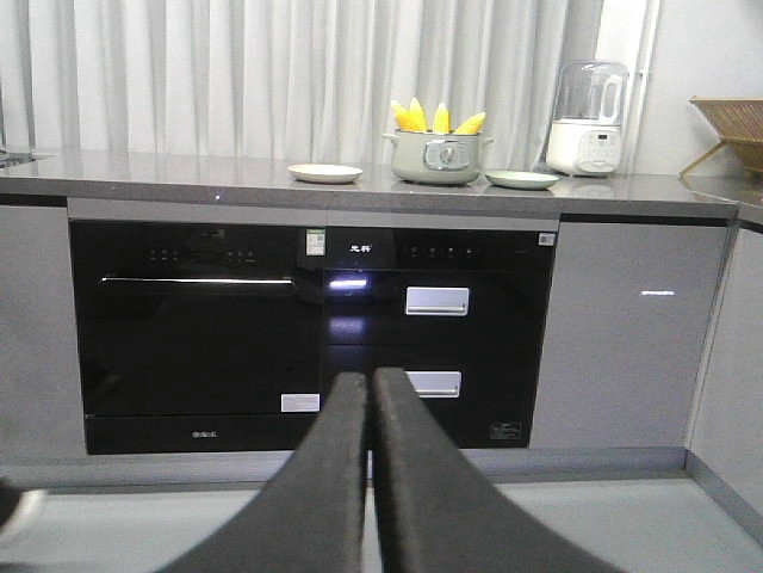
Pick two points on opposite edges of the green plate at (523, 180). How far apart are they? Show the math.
Physical size ≈ 18.2 cm
Edge pixels: (485, 177), (555, 183)
Apparent size = √((555 - 485)² + (183 - 177)²) = 70 px
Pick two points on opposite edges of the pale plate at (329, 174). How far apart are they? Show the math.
Physical size ≈ 17.5 cm
Edge pixels: (291, 174), (360, 174)
Apparent size = 360 - 291 = 69 px
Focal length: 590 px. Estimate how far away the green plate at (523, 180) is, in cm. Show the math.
Depth = focal length · physical size / apparent size = 590 · 18.2 / 70 = 153.4 cm
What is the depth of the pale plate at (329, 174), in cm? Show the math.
Depth = focal length · physical size / apparent size = 590 · 17.5 / 69 = 149.6 cm
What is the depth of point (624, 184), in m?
1.807
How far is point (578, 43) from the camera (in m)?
2.029
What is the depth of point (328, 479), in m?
0.079
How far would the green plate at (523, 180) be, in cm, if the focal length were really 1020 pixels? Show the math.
Depth = focal length · physical size / apparent size = 1020 · 18.2 / 70 = 265.2 cm
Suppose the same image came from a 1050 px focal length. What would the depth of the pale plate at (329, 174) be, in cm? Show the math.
Depth = focal length · physical size / apparent size = 1050 · 17.5 / 69 = 266.3 cm
